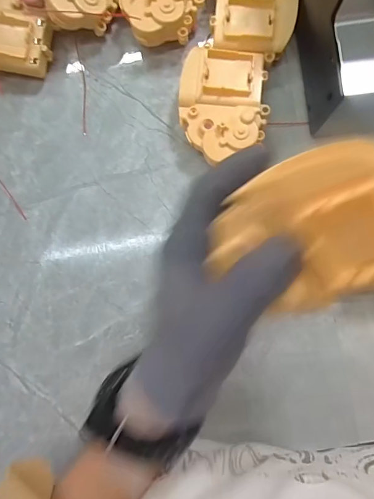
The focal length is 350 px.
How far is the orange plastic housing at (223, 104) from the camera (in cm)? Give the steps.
Edges: (211, 46), (211, 164)
Physical size ≈ 10.1 cm
Apparent size = 164 − 46 = 118 px
Distance = focal length × physical size / apparent size = 350 × 10.1 / 118 = 30.0 cm
